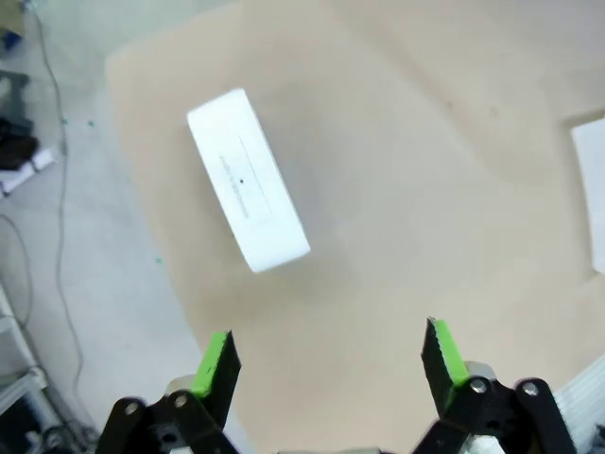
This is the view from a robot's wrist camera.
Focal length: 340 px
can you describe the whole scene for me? a black gripper with bright green pads on its fingers is held open above a tan, paper-like sheet on a pale floor. a white box lies on the sheet, and another white object is partly cut off at the right edge. along the left side there's a cable and some dark and metallic clutter.
Distance of the spot at pixel (505, 305) from the lens? Tell me briefly. Maybe 34.7 centimeters.
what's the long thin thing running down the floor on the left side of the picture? a grey cable
Identify the one closer to the camera: the spot at pixel (218, 192) or the spot at pixel (350, 373). Answer in a sentence. I'd say the spot at pixel (218, 192).
The spot at pixel (65, 36) — depth? Tell me briefly. Somewhere near 104.4 centimeters.
Please report the distance between the lens and the spot at pixel (154, 238). Tell me briefly. Roughly 31.2 centimeters from the viewpoint.
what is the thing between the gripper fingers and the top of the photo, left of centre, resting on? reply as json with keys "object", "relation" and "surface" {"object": "white box", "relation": "on", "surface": "brown paper-like sheet"}
